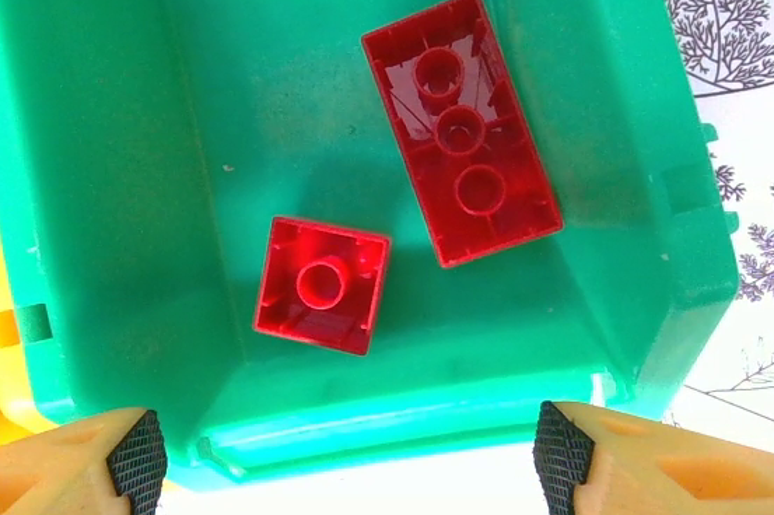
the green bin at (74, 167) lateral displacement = 5.6 cm left
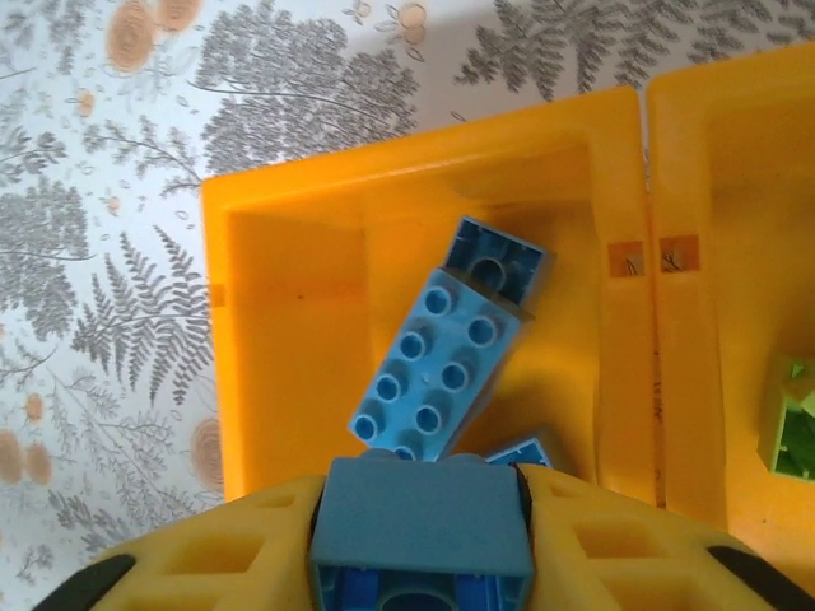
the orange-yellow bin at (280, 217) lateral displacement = 4.2 cm left
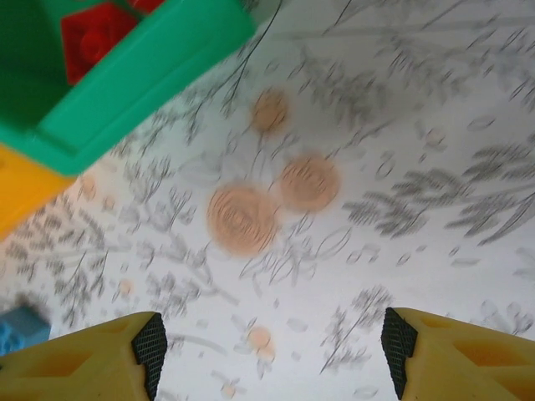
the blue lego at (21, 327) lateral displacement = 17.6 cm left
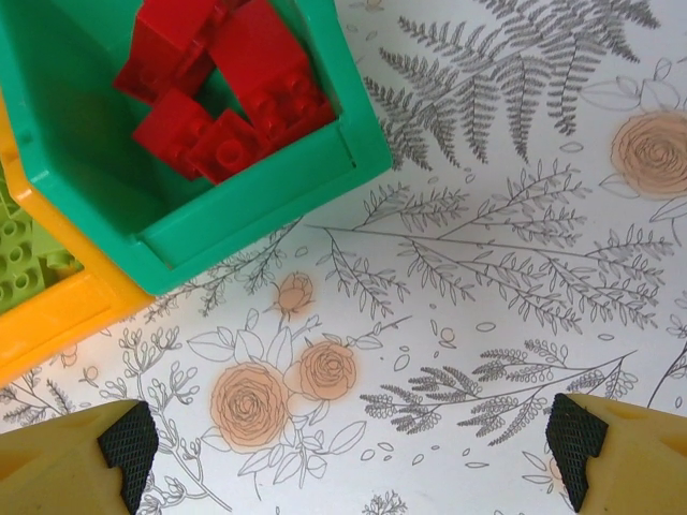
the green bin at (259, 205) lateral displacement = 3.6 cm left
